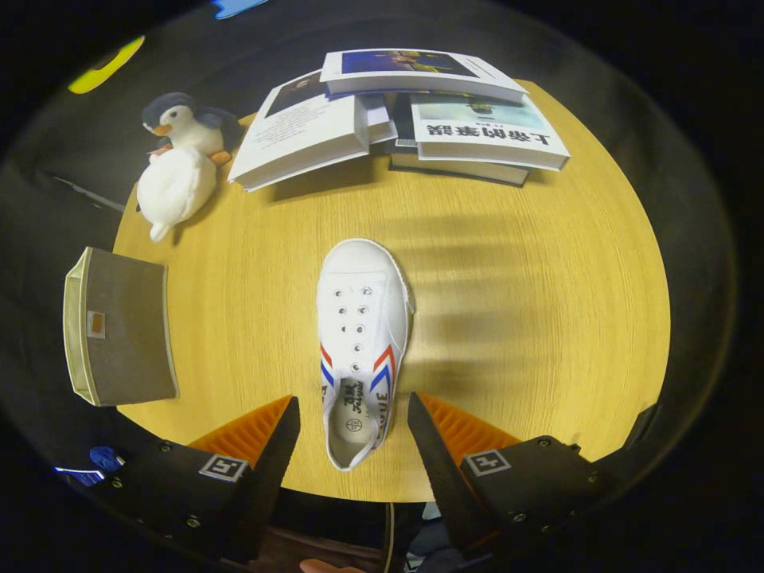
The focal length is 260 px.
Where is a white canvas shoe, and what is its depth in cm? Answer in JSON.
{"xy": [360, 342], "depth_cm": 21.1}
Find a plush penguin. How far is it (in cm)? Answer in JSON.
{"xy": [197, 135], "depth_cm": 30.6}
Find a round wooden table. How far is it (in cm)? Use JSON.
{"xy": [535, 318], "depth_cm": 21.0}
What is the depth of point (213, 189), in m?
0.39
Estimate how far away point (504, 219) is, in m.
0.24
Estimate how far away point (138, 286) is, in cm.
32.1
